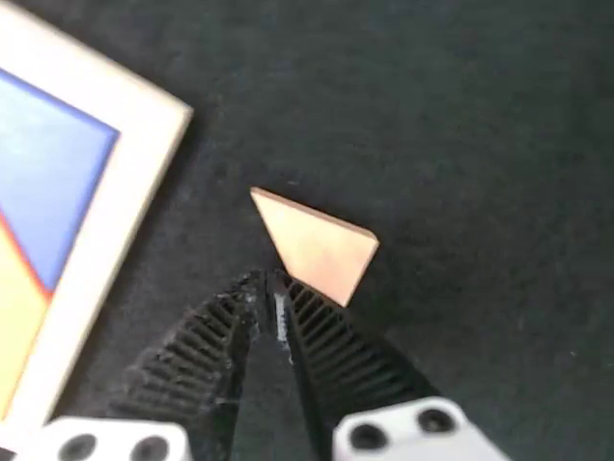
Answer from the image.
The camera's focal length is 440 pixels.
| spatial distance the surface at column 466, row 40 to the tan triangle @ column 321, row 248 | 6.1 cm |
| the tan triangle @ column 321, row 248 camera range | 11.5 cm |
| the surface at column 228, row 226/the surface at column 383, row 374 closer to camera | the surface at column 383, row 374 |
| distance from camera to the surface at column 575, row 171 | 11.5 cm |
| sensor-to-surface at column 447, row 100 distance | 10.7 cm |
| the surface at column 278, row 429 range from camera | 14.4 cm |
